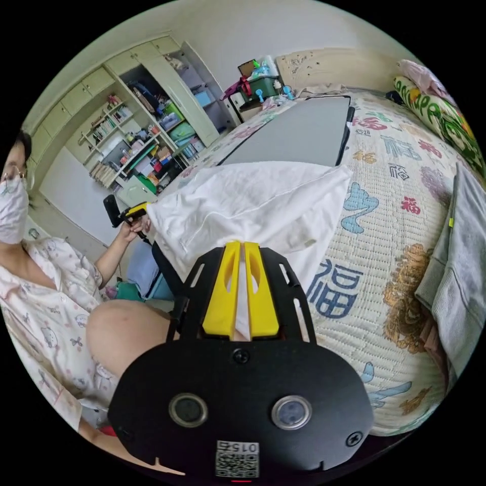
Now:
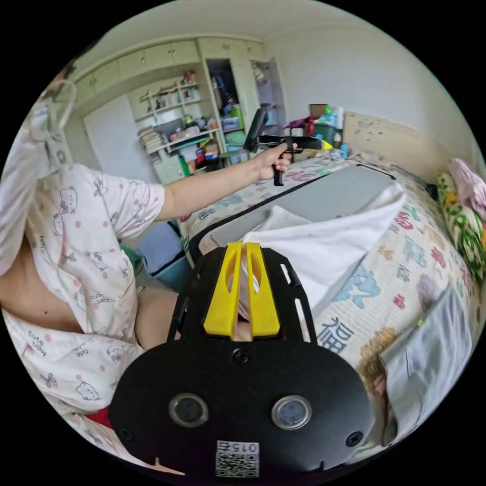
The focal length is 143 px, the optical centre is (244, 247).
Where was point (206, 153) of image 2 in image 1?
[160, 159]
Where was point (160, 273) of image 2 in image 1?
[152, 292]
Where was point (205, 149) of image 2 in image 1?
[158, 156]
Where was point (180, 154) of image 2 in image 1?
[137, 172]
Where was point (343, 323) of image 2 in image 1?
[340, 264]
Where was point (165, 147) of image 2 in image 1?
[119, 173]
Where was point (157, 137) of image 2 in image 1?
[108, 168]
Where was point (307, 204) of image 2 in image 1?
[254, 150]
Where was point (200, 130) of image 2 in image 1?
[144, 141]
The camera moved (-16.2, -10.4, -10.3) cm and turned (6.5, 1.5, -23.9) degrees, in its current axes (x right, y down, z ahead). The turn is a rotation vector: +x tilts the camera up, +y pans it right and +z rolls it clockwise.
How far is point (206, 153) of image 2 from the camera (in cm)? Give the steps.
Same point in image 1: (160, 159)
Lens distortion: too large to triangulate
Depth ≈ 273.8 cm
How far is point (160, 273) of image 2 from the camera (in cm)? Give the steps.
Same point in image 1: (152, 292)
Lens distortion: too large to triangulate
Depth ≈ 100.5 cm
